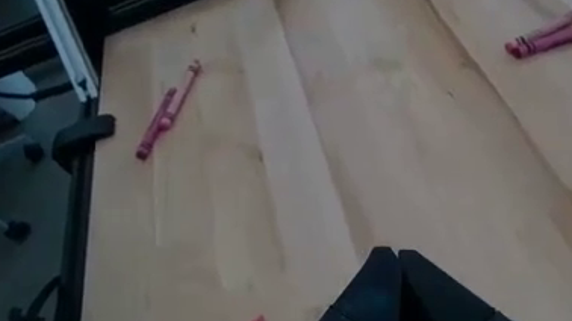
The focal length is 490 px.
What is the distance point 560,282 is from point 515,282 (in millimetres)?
24

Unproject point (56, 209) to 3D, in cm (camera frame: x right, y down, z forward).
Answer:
(-76.7, 16.9, 177.8)

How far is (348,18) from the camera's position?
1.552ft

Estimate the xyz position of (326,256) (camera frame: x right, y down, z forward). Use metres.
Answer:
(0.027, 0.063, 0.319)

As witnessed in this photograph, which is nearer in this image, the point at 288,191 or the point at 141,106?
the point at 288,191

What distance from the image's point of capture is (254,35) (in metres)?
0.506

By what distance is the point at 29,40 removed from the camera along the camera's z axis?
615 mm

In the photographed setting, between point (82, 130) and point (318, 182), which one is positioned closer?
point (318, 182)

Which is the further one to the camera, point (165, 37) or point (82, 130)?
point (165, 37)

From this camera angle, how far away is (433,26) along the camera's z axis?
42.6 centimetres

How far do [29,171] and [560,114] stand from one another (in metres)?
1.997

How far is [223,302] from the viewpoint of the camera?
0.325 m

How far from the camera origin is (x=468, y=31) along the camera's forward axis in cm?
40.7

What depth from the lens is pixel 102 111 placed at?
51.0cm

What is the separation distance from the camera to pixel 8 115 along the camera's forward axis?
2189 mm

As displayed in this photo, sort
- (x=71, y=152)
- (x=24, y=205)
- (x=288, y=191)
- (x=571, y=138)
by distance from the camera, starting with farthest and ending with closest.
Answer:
(x=24, y=205), (x=71, y=152), (x=288, y=191), (x=571, y=138)

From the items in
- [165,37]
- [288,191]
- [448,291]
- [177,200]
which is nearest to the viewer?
[448,291]

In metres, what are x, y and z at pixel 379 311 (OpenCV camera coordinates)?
(0.014, 0.023, 0.073)

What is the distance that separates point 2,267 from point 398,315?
1875 millimetres

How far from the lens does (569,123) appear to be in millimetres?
316

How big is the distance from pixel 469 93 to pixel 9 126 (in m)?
2.238

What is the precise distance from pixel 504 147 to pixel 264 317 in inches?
7.68

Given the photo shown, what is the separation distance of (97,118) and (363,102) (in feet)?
0.844
